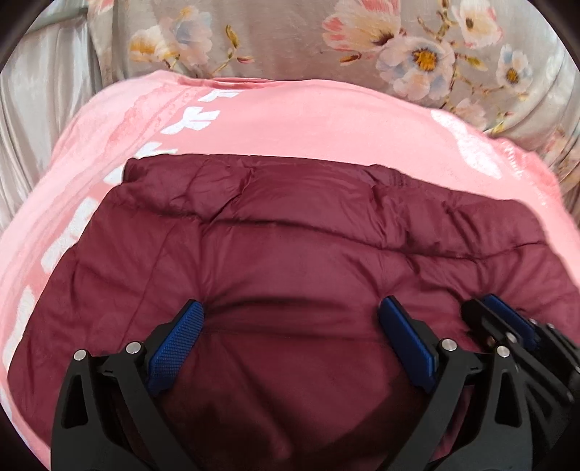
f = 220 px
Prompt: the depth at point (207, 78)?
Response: 47.9 centimetres

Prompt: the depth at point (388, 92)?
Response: 46.2 centimetres

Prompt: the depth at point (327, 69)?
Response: 43.5 centimetres

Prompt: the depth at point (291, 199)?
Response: 13.5 centimetres

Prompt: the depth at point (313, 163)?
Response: 16.3 centimetres

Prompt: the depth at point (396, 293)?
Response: 11.4 centimetres

